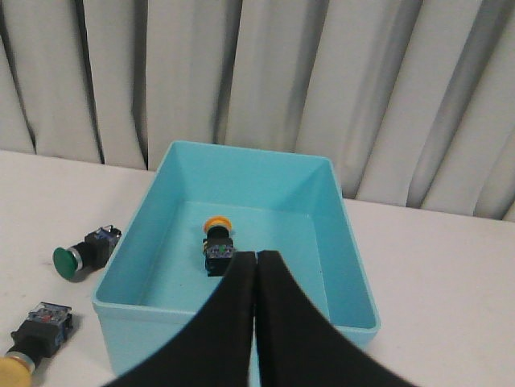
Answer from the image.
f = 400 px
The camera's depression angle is 32°.
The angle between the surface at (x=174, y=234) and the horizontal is 1°.
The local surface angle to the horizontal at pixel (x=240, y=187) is 89°.
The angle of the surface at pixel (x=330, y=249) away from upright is 3°.
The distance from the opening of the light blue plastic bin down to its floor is 10 centimetres.
